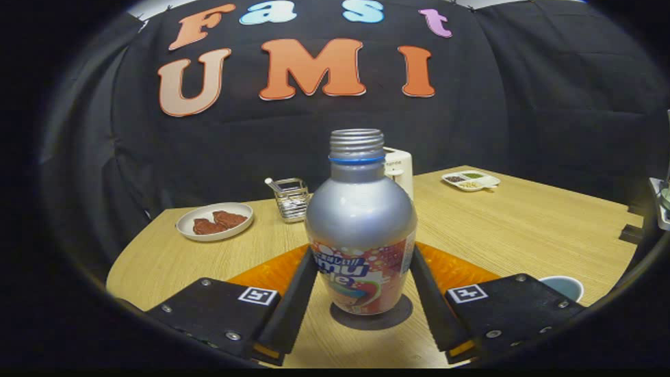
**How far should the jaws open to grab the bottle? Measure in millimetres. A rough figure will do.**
Around 57 mm across.

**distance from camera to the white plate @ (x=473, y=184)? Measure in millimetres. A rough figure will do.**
Estimated at 552 mm.

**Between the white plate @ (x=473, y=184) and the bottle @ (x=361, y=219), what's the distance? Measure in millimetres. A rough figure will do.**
Looks like 556 mm.

